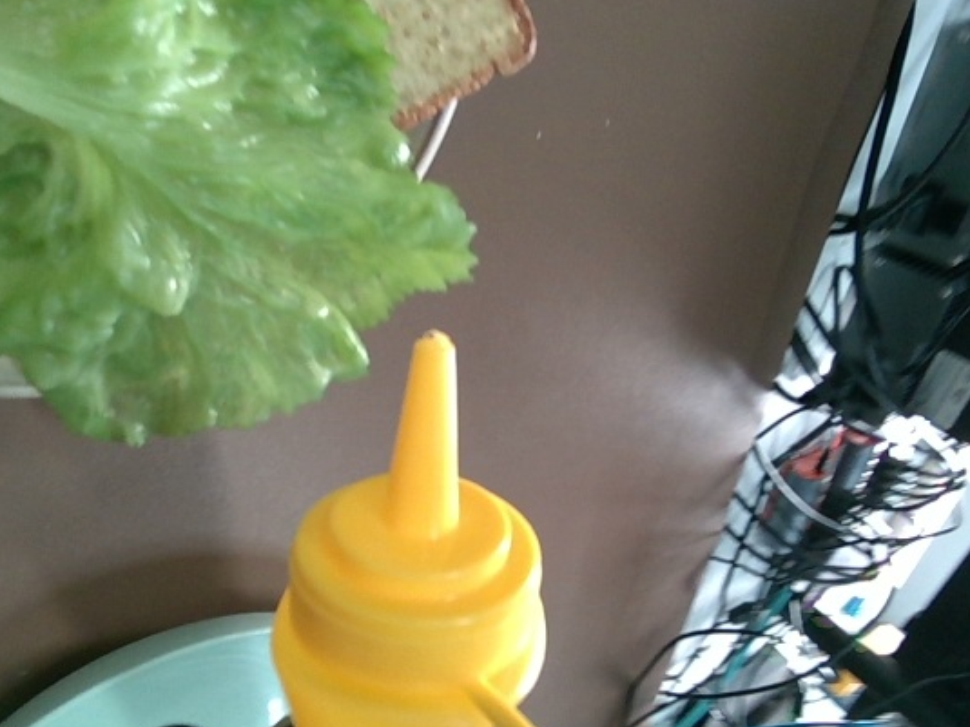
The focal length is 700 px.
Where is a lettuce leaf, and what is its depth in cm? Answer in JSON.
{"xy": [178, 200], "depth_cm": 14.9}
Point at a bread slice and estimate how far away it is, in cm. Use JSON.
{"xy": [452, 42], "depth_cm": 17.0}
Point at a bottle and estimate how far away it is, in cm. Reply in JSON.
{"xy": [408, 604], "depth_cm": 9.9}
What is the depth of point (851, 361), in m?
0.48
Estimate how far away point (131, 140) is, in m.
0.14
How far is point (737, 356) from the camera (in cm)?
43.3
